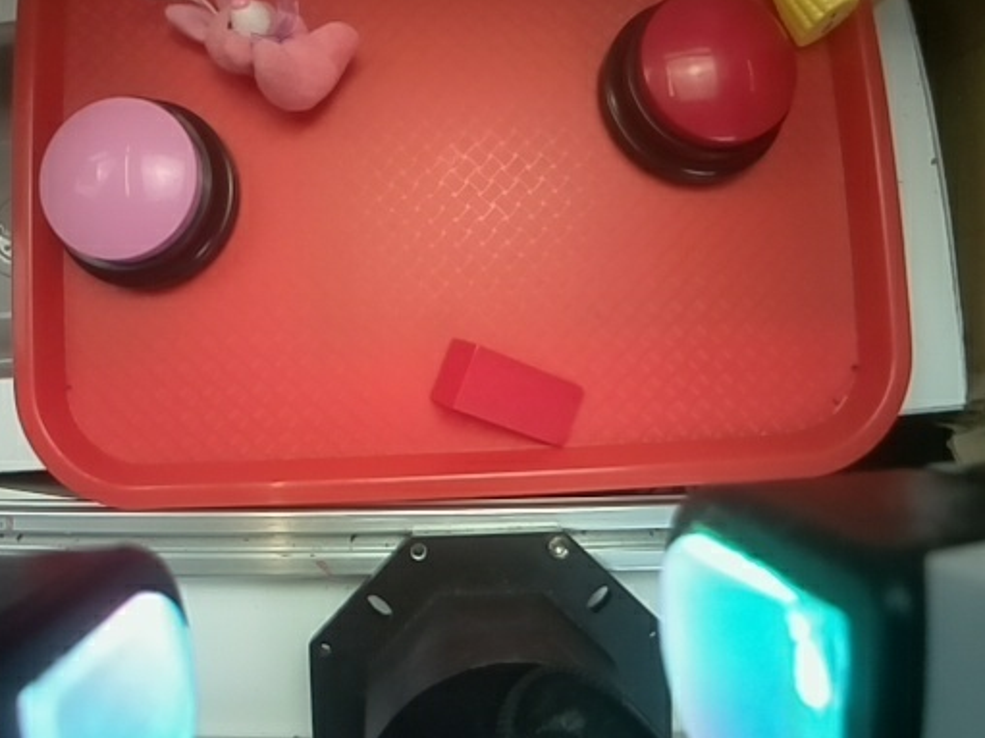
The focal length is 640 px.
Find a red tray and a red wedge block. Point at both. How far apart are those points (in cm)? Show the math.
Red tray: at (428, 471), depth ≈ 28.5 cm
Red wedge block: at (507, 392), depth ≈ 28.4 cm
Difference in the image plane ≈ 5.0 cm
Depth difference = 28.5 − 28.4 = 0.1 cm
Straight-line distance = √(difference in the image plane² + depth difference²) = √(5.0² + 0.1²) = 5.0 cm
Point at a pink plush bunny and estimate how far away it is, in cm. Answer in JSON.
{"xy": [282, 49], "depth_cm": 26.6}
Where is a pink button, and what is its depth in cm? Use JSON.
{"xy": [128, 180], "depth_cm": 26.1}
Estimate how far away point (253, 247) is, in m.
0.294
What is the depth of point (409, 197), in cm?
29.6
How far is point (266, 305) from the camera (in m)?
0.293
